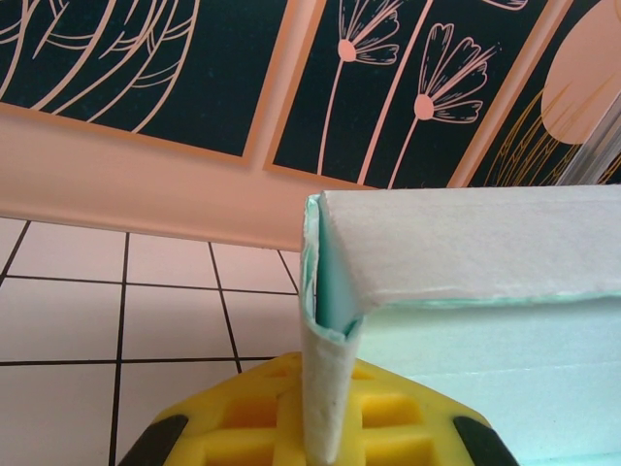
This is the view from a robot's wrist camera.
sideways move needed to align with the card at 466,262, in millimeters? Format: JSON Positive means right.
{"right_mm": 22}

